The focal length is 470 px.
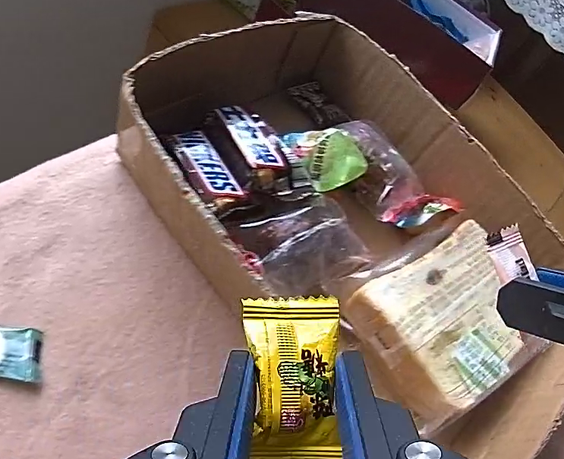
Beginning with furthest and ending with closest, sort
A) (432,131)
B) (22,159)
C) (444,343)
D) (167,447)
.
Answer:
(22,159), (432,131), (444,343), (167,447)

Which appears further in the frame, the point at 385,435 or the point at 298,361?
the point at 298,361

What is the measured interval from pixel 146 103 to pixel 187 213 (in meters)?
0.078

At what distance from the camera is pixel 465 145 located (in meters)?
0.272

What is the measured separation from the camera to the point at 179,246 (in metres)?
0.241

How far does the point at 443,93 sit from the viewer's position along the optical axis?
0.687 m

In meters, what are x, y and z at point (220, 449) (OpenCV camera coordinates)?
(-0.012, 0.042, 0.082)

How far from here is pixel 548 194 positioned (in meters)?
0.836

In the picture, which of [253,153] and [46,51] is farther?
[46,51]

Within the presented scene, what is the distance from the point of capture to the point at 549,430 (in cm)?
17.4

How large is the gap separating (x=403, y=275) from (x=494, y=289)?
0.055 m

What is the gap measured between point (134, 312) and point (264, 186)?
9.2 cm

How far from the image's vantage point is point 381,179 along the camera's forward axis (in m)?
0.257

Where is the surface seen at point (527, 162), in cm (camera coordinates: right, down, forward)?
(50.5, -14.2, 86.5)

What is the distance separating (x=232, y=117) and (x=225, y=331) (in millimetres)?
120

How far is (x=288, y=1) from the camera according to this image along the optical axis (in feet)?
2.344

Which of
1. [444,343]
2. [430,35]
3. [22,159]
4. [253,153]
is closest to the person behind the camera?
[444,343]

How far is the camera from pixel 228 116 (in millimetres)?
261

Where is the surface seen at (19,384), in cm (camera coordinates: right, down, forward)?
(-11.9, 6.8, 17.8)

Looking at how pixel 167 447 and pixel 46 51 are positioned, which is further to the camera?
pixel 46 51

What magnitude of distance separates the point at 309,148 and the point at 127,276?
122 millimetres

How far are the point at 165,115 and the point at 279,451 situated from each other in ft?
0.655

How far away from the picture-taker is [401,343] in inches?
8.21
